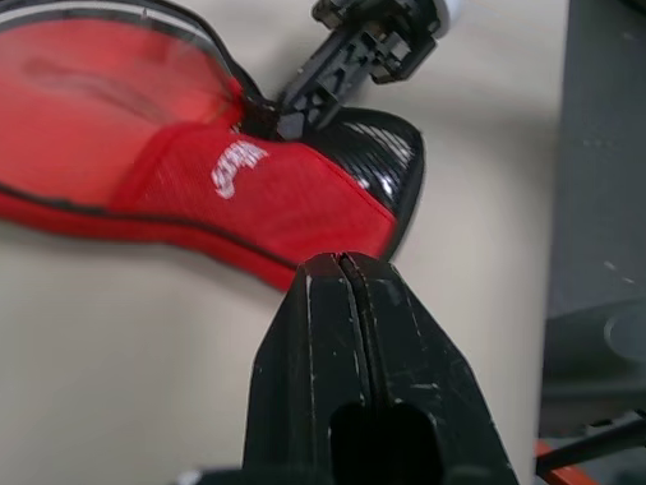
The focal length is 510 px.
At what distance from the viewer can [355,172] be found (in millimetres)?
249

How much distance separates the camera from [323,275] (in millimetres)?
80

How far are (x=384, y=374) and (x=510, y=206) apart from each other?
250 millimetres

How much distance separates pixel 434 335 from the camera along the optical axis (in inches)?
2.79

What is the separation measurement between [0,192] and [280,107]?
13.7 centimetres

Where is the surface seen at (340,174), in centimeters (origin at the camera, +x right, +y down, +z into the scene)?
(0.8, -3.2, 24.1)

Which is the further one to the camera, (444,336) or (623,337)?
(623,337)

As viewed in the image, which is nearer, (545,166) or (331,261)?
(331,261)

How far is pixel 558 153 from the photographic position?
1.072ft

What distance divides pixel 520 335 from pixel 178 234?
0.541ft

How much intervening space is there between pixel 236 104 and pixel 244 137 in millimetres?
46

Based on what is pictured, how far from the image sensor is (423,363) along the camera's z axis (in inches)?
2.59

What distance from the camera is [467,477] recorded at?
0.06 m

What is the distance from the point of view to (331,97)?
0.865 feet

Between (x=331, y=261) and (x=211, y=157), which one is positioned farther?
(x=211, y=157)

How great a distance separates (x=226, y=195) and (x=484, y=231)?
139mm

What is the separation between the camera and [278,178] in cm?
23.6

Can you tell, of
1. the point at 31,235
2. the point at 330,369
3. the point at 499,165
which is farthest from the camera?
the point at 499,165

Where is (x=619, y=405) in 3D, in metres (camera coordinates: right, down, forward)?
(0.232, 0.127, 0.408)

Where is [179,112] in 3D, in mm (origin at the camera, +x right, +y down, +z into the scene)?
(-78, -71, 270)

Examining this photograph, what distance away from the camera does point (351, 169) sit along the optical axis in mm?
250

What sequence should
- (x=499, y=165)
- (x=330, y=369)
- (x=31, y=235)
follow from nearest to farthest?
(x=330, y=369)
(x=31, y=235)
(x=499, y=165)
